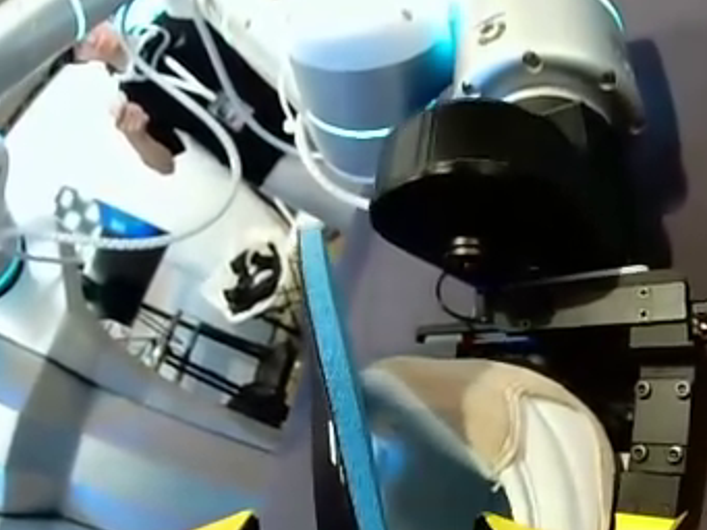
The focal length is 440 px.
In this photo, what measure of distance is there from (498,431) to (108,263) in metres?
2.77

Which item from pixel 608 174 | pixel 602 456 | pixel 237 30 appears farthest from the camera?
pixel 237 30

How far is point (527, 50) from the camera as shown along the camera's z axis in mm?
160

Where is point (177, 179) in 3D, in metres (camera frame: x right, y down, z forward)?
(-1.185, -0.628, 2.784)

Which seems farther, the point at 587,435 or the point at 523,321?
the point at 523,321

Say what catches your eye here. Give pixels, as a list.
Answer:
- insole (345, 431)

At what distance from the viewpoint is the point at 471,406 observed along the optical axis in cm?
9.7

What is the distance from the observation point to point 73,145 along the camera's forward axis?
2.46 meters

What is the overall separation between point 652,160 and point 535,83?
10.9cm

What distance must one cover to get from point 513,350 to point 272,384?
2479 millimetres

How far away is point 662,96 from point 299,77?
0.24 m

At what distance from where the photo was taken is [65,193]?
7.931 ft

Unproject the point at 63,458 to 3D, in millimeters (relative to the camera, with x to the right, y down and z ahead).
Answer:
(-423, 251, 479)

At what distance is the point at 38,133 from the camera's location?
7.745 feet

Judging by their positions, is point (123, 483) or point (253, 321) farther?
point (253, 321)

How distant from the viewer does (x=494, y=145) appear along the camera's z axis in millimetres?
110

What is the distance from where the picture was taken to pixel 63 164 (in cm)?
242.3

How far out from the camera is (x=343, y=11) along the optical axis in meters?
0.22
